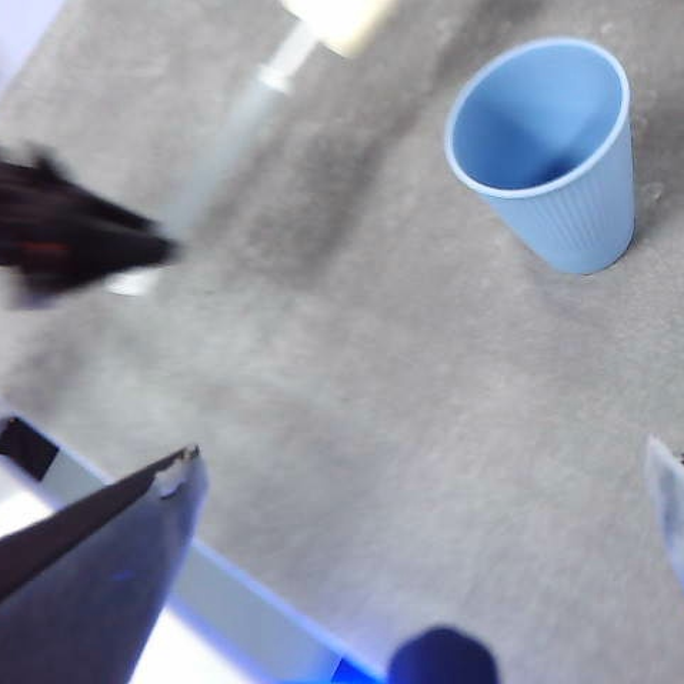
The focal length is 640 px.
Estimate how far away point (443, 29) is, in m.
0.479
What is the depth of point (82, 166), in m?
0.624
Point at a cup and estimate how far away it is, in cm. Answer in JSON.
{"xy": [547, 149], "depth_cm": 35.1}
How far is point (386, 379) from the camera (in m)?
0.395
